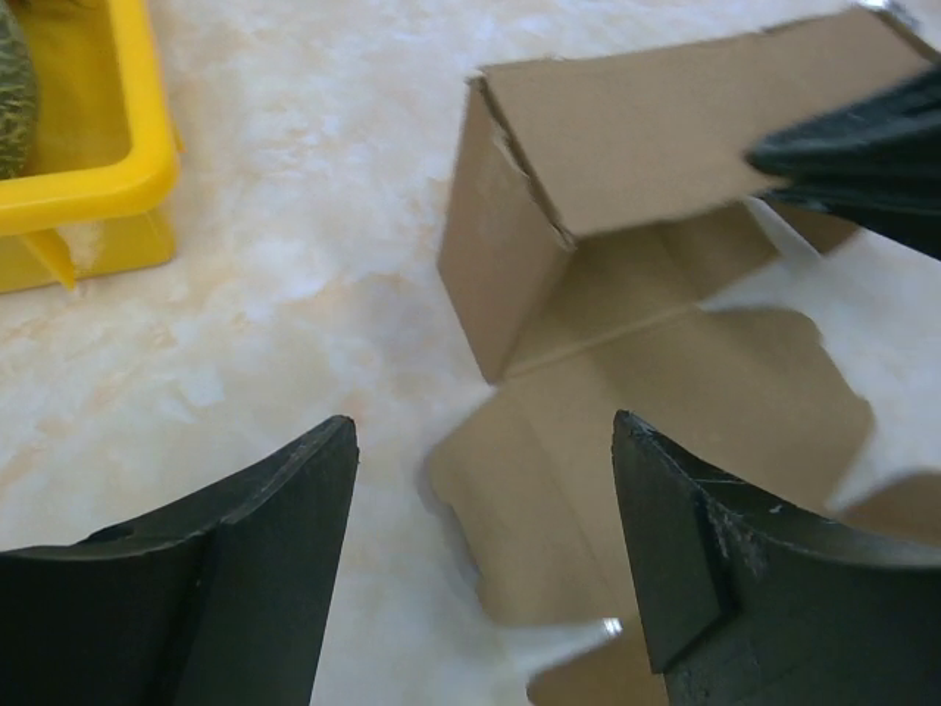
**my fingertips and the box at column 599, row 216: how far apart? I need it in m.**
Approx. 0.062 m.

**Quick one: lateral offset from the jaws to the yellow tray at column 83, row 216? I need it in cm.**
Left 12.3 cm.

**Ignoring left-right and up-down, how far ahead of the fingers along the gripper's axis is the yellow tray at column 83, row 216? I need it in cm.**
Approx. 6.2 cm.

